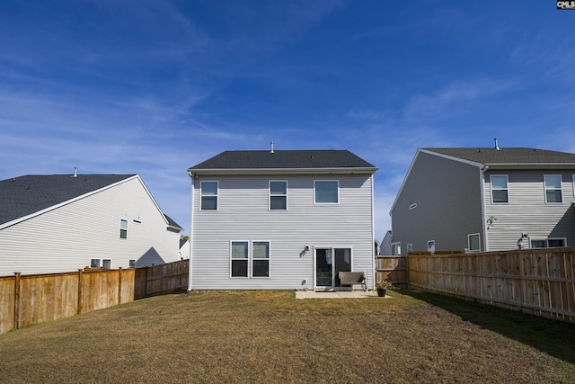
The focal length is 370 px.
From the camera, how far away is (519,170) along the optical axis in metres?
17.3

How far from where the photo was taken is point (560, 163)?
16.9 metres

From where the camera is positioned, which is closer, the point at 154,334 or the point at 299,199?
the point at 154,334

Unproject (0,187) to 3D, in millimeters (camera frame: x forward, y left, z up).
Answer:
(19203, 15044, 235)

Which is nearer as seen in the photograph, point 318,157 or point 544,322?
point 544,322

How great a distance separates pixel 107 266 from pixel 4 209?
242 inches

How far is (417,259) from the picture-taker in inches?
683

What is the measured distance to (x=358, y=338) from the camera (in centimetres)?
775

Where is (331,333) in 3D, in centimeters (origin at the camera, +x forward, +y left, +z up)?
(828, -98, -319)

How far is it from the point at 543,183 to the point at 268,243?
13.3 m

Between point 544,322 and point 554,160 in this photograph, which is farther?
point 554,160

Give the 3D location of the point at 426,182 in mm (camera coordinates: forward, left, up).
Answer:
(22844, -8654, 616)

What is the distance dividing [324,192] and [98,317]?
1019 centimetres

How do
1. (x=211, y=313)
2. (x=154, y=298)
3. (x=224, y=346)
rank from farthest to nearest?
1. (x=154, y=298)
2. (x=211, y=313)
3. (x=224, y=346)

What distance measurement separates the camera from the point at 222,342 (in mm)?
7633

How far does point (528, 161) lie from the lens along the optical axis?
1719 centimetres

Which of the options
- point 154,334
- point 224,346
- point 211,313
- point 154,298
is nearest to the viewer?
point 224,346

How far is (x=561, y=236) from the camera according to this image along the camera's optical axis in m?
17.0

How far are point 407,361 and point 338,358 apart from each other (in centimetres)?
115

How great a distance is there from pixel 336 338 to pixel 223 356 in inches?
98.8

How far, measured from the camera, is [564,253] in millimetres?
8344

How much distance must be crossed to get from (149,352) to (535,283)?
9.21 metres

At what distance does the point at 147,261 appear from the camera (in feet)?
81.9
